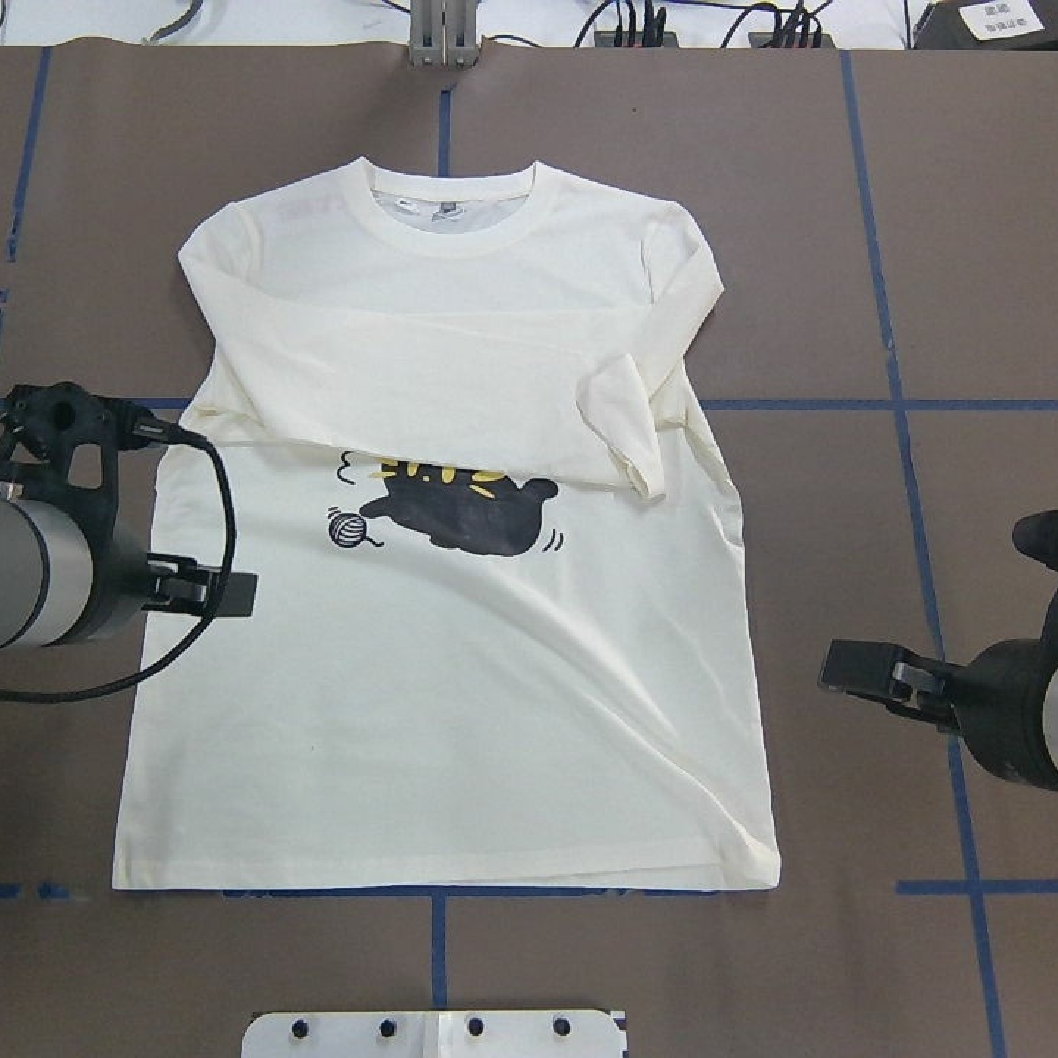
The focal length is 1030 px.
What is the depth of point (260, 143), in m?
0.99
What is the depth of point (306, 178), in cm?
97.9
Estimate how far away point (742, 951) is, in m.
0.74
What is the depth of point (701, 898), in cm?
75.9
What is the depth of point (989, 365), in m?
0.92
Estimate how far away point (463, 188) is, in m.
0.98
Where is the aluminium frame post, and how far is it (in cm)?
(443, 33), 98.9 cm
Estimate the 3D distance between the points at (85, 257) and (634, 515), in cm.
55.1
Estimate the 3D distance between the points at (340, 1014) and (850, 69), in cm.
98.5
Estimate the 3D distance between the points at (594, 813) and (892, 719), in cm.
24.7
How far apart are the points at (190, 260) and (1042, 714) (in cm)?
75.7
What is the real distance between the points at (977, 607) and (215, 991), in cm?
65.9
